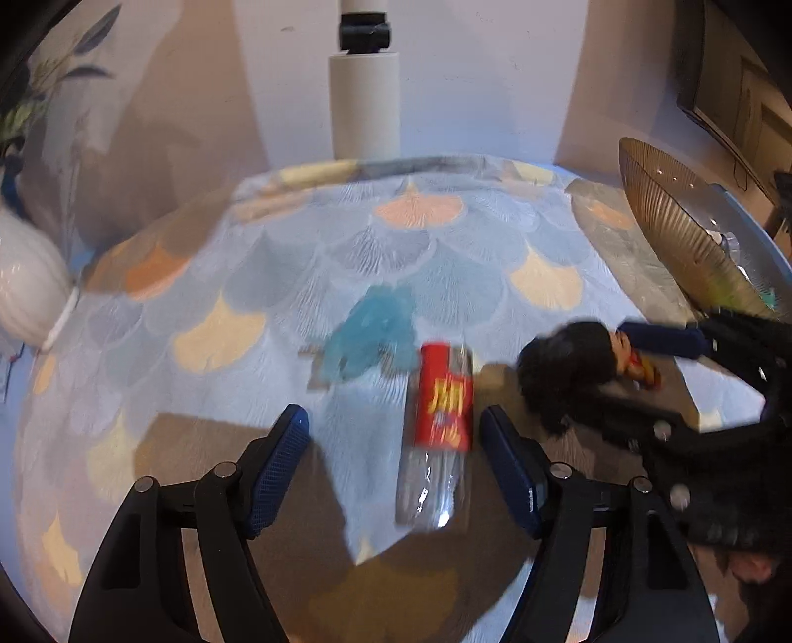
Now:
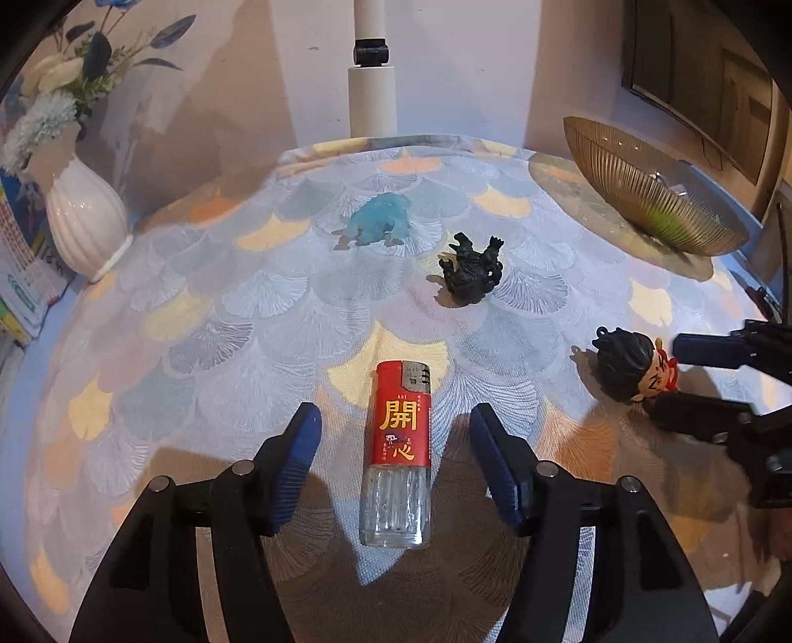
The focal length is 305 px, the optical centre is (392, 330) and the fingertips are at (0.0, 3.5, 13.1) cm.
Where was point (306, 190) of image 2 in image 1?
[264, 257]
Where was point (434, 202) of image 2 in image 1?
[455, 290]
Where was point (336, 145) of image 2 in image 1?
[313, 171]
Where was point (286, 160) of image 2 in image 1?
[243, 194]
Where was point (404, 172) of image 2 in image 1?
[410, 225]
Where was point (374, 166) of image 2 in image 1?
[365, 210]
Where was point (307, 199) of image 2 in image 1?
[264, 275]
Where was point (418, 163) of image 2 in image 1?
[430, 206]
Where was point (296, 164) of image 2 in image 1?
[256, 202]
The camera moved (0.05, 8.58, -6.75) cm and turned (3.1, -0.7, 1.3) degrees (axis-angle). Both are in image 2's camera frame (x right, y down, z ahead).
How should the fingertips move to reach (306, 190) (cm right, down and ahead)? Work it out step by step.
Match in image 1: (264, 257)
Lens distortion: too large to triangulate
Estimated depth: about 23.1 cm
Right of the camera: about -7.3 cm
Down from the camera: about -11.8 cm
Offset = (right, down, depth) - fingertips = (-7.3, -11.8, 23.1) - (0.0, 3.5, 13.1) = (-7.3, -15.3, 10.0) cm
Between the fingers? no
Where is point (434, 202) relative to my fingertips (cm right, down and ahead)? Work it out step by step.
Match in image 1: (455, 290)
Lens distortion: too large to triangulate
Estimated depth: about 21.8 cm
Right of the camera: about 3.2 cm
Down from the camera: about -9.9 cm
Offset = (right, down, depth) - fingertips = (3.2, -9.9, 21.8) - (0.0, 3.5, 13.1) = (3.2, -13.4, 8.7) cm
Between the fingers? no
